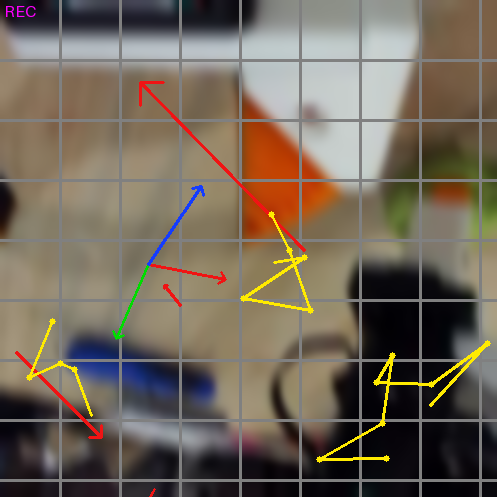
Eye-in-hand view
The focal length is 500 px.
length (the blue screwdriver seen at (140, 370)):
21 cm.
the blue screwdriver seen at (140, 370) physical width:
4 cm.
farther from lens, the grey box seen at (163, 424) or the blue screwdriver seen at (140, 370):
The grey box.
